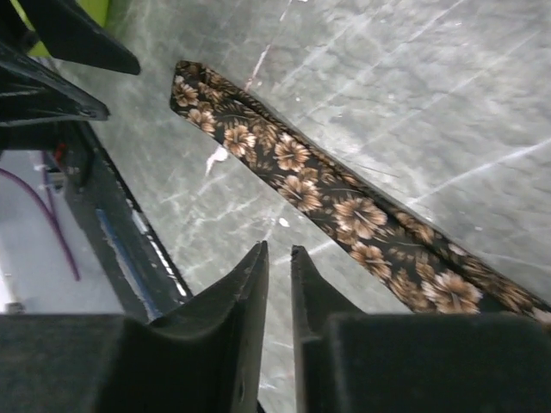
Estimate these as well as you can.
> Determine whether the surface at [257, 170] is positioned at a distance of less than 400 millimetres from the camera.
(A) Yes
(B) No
A
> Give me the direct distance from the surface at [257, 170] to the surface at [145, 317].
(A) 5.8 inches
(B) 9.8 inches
B
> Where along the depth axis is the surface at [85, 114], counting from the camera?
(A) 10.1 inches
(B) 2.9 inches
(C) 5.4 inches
A
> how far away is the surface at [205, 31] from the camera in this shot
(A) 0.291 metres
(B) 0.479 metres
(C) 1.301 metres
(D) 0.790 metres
A
